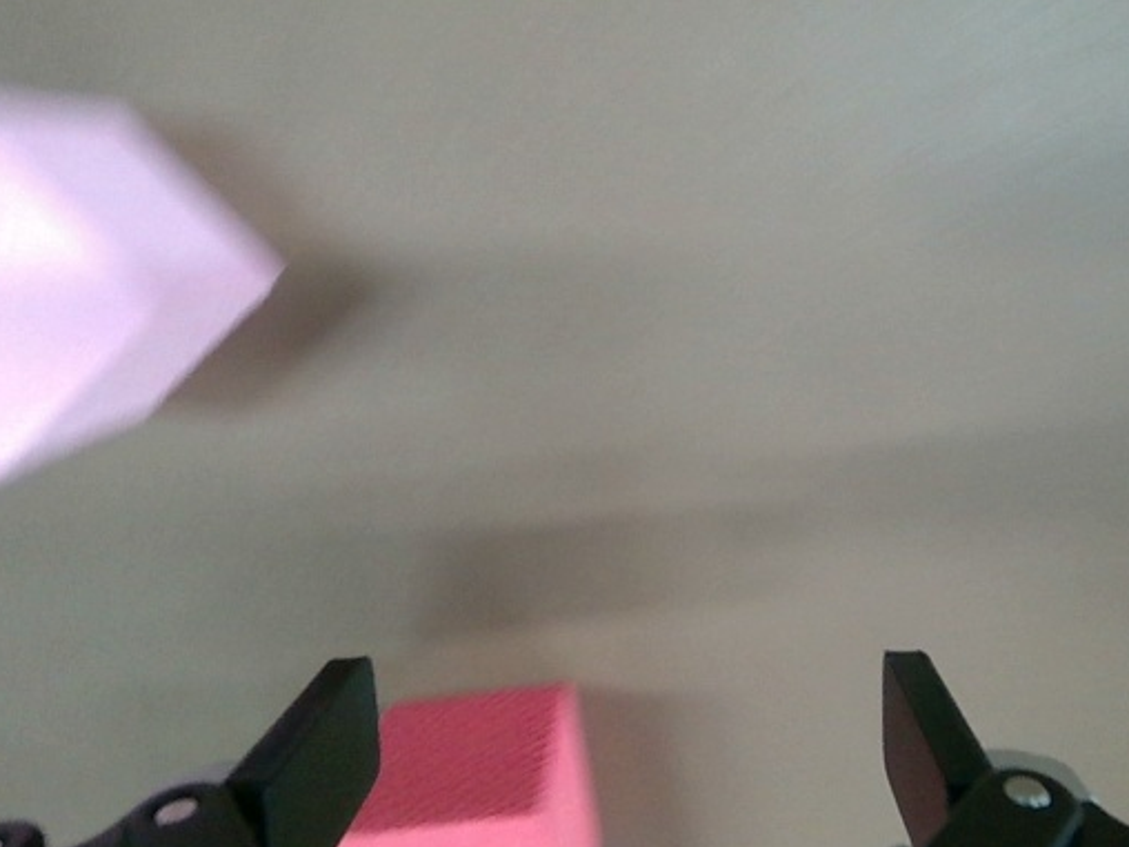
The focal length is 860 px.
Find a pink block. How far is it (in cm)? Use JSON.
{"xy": [112, 270], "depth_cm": 18.7}
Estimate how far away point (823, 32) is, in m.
0.234
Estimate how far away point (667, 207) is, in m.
0.244
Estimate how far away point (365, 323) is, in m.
0.250
